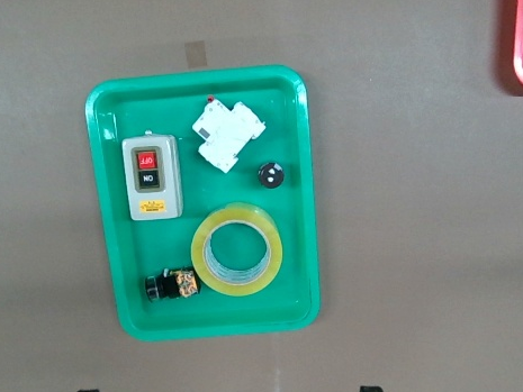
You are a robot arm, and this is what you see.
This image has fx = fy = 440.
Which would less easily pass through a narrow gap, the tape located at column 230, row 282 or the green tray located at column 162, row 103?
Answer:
the green tray
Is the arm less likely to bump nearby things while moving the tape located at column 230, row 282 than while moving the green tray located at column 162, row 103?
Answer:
yes
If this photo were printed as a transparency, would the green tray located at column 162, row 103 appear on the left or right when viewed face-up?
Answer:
left
